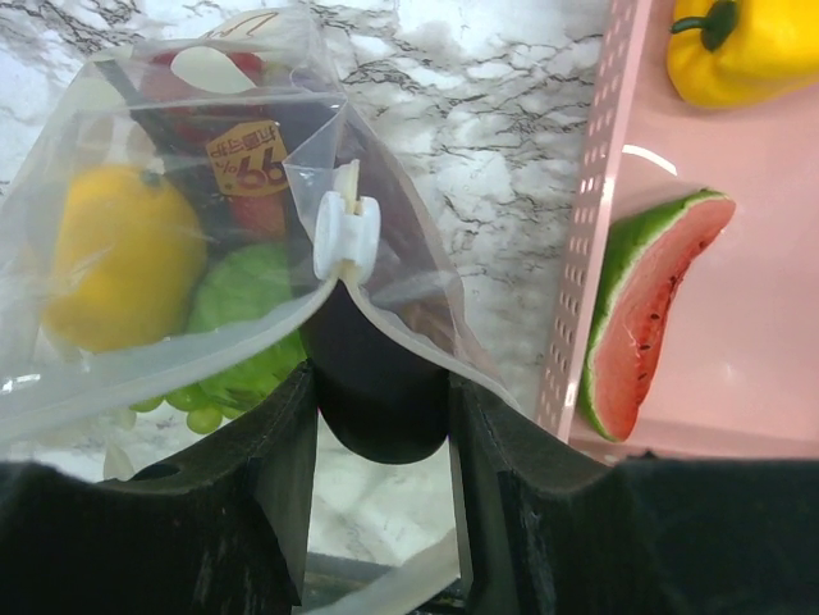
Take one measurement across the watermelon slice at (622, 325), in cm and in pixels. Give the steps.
Real size ≈ 12.3 cm
Endpoints: (583, 410), (682, 199)
Size in pixels = sqrt((682 - 583)^2 + (410 - 199)^2) = 233 px
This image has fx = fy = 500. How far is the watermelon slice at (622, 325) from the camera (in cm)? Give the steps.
Distance = focal length * real size / size in pixels = 500 * 12.3 / 233 = 26.4 cm
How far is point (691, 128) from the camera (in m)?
0.272
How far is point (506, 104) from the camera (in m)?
0.279
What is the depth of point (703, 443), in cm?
30.6
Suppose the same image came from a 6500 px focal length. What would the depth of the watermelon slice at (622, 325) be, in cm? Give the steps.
Distance = focal length * real size / size in pixels = 6500 * 12.3 / 233 = 343.1 cm
